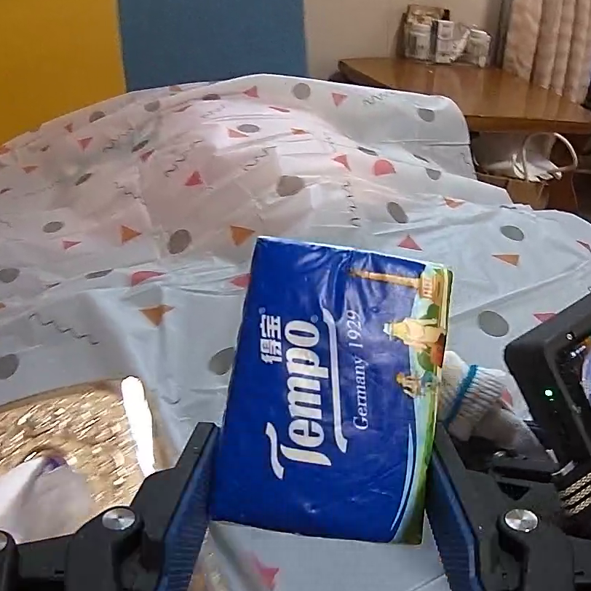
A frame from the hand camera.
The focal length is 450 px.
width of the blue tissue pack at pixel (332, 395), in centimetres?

4.9 centimetres

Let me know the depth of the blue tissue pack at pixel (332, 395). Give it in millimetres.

103 millimetres

